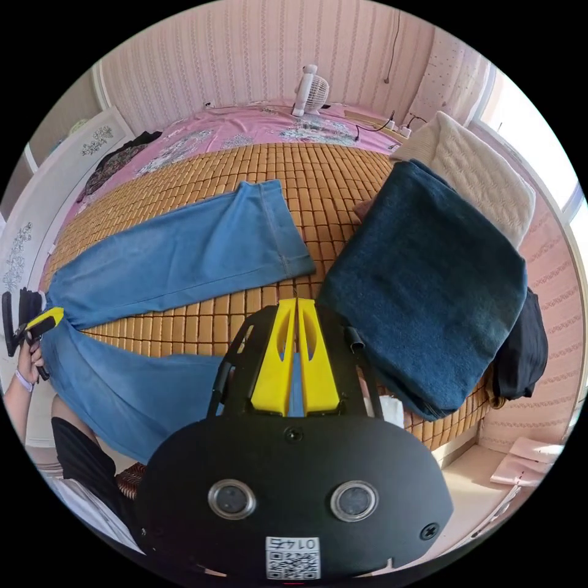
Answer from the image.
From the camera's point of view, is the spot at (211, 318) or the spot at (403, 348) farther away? The spot at (211, 318)
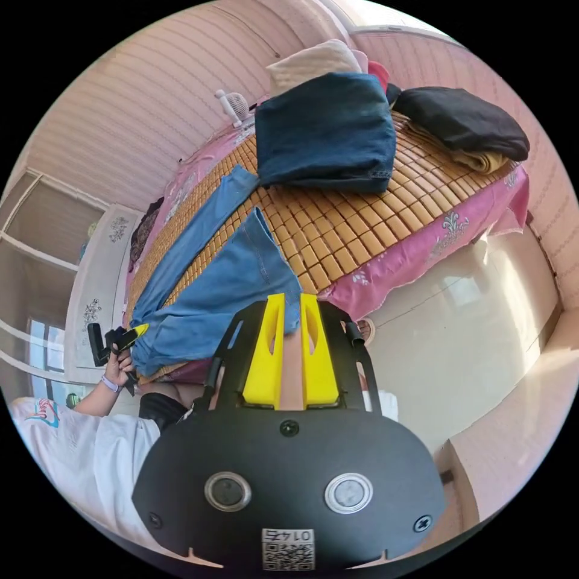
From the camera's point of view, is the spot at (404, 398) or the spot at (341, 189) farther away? The spot at (404, 398)
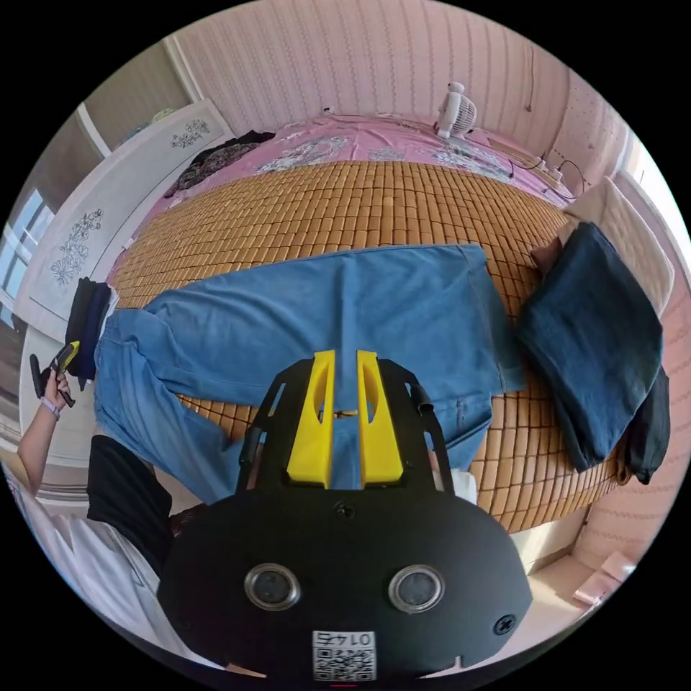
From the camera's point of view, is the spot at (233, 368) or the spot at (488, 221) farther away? The spot at (488, 221)
